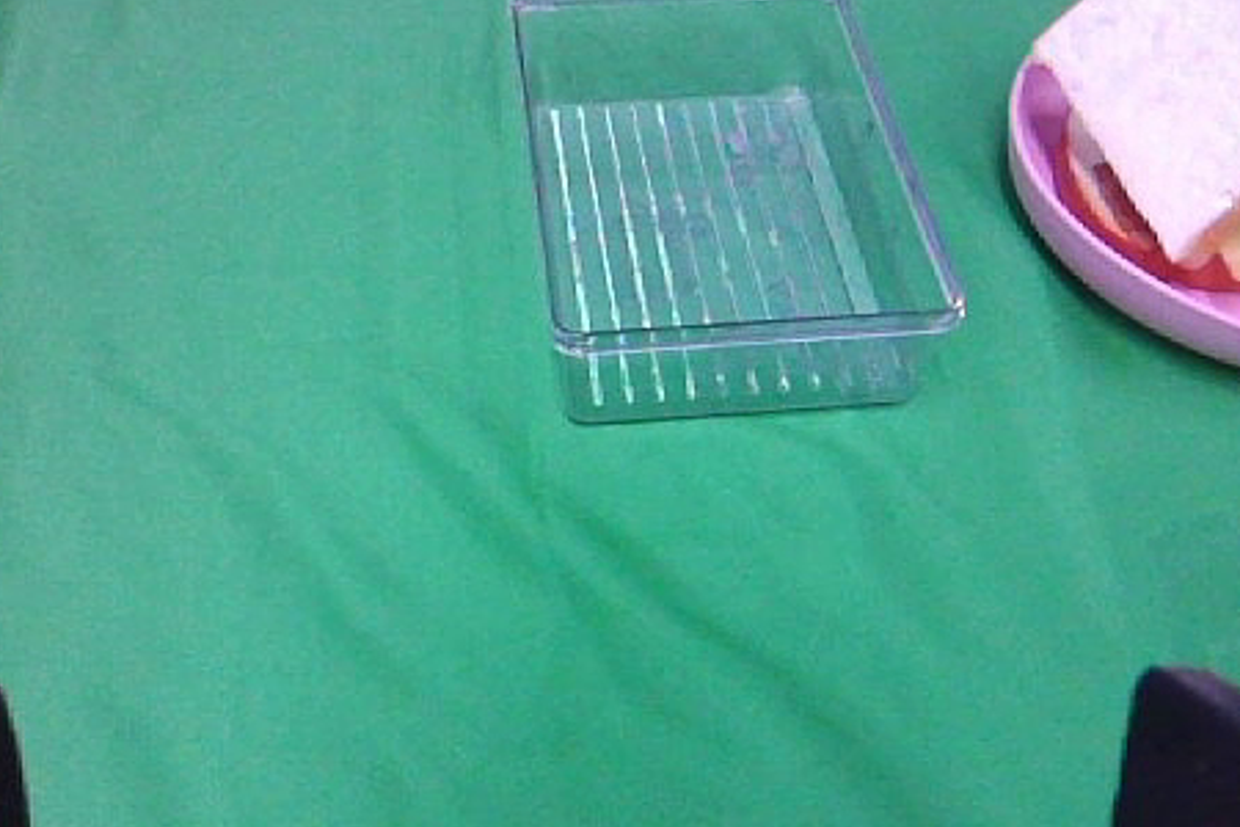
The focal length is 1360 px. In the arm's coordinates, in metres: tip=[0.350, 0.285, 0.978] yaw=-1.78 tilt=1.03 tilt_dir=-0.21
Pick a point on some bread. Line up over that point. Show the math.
Bread: at (1211, 81)
Going straight down, the gripper lands: below the image
Error right in the image ≈ 0.222 m
Error up in the image ≈ 0.324 m
Image right, in the arm's axes = (cos(yaw), sin(yaw)) = (cos(-1.78), sin(-1.78)) = (-0.208, -0.978)
Image up, in the arm's axes = (-sin(yaw), cos(yaw)) = (0.978, -0.208)
Move = error right × image right + error up × image up = 0.222 × (-0.208, -0.978) + 0.324 × (0.978, -0.208) = (0.271, -0.285) m
New position = tip + move = (0.350, 0.285) + (0.271, -0.285) = (0.621, 0.000) m
Distance to move = √(0.271² + (-0.285)²) = 0.393 m
Already lined up (within 0.02 m)? 0.393 ≥ 0.02, so no
